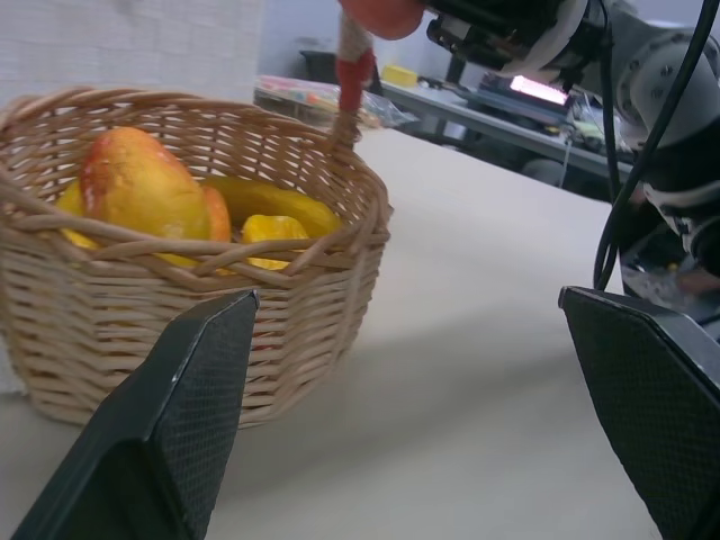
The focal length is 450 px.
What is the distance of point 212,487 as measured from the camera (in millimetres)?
71

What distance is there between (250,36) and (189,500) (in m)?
0.538

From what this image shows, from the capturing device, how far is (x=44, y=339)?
0.178 metres

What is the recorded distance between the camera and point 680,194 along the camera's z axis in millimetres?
274

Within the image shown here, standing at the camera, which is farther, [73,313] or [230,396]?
[73,313]

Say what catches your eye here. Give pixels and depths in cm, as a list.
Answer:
- basket (170, 293): 16.0 cm

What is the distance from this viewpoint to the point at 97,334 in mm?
169

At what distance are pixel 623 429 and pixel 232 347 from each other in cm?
7.3

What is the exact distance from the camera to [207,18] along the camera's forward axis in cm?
45.4

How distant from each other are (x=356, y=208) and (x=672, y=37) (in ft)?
0.655

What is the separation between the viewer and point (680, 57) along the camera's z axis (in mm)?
235

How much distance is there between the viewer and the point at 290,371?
212 millimetres

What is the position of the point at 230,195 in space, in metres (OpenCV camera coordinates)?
(-0.095, -0.056, 0.324)

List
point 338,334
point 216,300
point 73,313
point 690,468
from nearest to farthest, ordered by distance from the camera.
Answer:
point 690,468
point 216,300
point 73,313
point 338,334

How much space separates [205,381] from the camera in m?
0.070

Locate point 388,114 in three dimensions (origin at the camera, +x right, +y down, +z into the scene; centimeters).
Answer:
(5.0, -27.2, 76.3)

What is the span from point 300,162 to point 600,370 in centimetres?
26.8

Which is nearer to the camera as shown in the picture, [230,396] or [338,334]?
[230,396]
